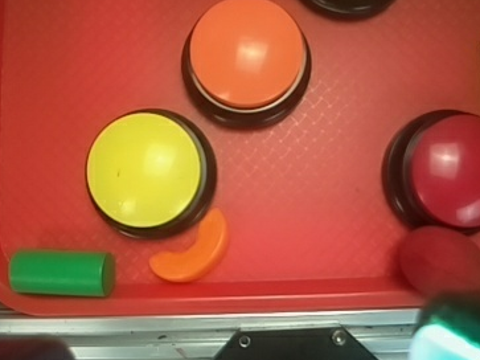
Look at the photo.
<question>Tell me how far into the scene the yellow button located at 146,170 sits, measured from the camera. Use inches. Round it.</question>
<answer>10 inches from the camera.</answer>
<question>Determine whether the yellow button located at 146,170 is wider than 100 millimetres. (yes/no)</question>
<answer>No.</answer>
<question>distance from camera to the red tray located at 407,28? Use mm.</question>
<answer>Close to 301 millimetres.</answer>
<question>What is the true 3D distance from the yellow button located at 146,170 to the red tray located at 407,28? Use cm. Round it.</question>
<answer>Roughly 21 centimetres in a straight line.</answer>
